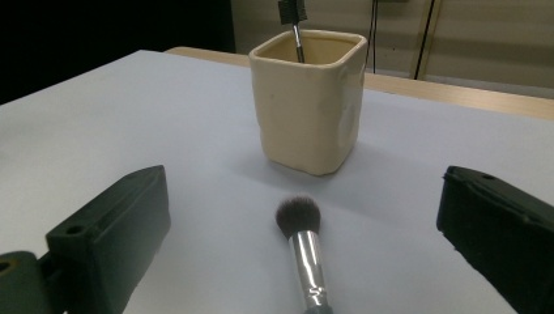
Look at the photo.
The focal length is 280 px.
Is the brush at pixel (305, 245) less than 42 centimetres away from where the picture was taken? Yes
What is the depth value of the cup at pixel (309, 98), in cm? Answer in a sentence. The depth of the cup at pixel (309, 98) is 21.4 centimetres.
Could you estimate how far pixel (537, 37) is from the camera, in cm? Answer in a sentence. Along the camera's viewing axis, pixel (537, 37) is 107.2 centimetres out.
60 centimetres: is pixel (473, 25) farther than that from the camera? Yes
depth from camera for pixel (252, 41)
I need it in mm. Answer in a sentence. Pixel (252, 41) has a depth from the camera of 1733 millimetres.
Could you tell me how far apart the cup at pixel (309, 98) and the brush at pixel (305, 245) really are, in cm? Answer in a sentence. Taking depth into account, the cup at pixel (309, 98) and the brush at pixel (305, 245) are 10.6 centimetres apart.
